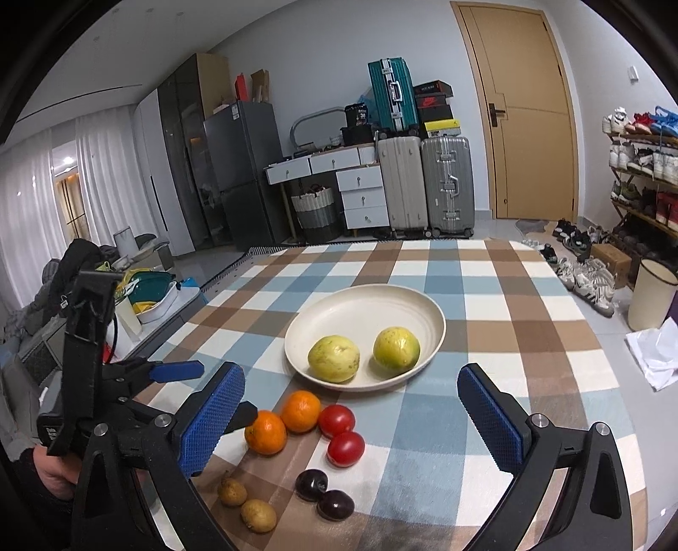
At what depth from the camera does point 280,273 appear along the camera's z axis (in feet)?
1.88

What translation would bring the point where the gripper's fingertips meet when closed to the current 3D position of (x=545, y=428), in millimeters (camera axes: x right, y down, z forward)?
(61, 6, -72)

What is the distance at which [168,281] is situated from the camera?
30.66 inches

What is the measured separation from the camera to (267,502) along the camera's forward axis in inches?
6.22

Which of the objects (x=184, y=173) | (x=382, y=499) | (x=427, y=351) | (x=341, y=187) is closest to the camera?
(x=382, y=499)

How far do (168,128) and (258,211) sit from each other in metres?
1.75

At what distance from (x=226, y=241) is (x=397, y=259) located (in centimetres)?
267.9

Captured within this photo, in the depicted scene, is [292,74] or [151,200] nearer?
[292,74]

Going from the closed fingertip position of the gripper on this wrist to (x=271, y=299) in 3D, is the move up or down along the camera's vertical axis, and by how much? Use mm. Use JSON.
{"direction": "up", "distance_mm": 26}

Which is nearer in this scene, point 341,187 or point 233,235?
point 341,187

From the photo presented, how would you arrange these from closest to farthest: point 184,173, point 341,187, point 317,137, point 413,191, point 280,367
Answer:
point 280,367 → point 413,191 → point 341,187 → point 317,137 → point 184,173

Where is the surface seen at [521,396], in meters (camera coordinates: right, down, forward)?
(0.169, 0.102, 0.204)

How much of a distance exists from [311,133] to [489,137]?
1595mm

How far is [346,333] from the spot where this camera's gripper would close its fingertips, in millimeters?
214

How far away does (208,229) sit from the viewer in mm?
2668

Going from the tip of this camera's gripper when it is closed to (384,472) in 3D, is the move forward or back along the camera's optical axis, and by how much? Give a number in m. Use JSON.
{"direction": "forward", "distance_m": 0.046}

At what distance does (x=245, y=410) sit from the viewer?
15.6cm

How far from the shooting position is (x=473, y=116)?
162.1 cm

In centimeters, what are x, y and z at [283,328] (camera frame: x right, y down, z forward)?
(-10.2, 5.2, 38.3)

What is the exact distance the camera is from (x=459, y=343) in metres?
0.29

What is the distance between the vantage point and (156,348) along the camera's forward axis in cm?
65.6

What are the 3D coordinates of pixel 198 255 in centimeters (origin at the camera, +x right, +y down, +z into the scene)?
(-192.8, -48.7, 285.4)

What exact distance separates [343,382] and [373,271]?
276mm

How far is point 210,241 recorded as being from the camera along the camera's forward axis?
275.4cm

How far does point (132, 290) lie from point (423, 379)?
38.96 inches

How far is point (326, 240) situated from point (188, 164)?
1874mm

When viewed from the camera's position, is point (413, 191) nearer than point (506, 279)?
No
